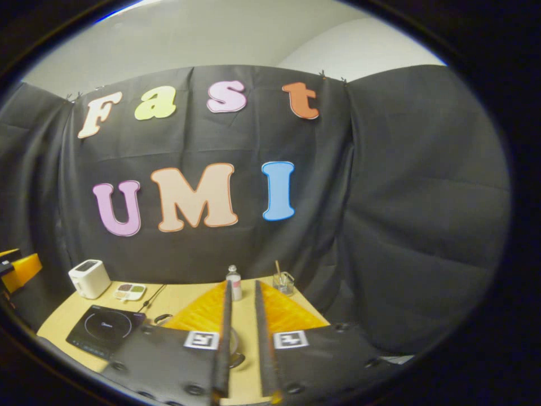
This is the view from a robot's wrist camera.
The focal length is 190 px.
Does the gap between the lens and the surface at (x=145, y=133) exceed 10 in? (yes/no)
Yes.

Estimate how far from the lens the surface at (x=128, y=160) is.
Depth: 25 in.

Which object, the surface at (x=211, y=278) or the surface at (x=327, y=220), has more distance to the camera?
The surface at (x=327, y=220) is further.

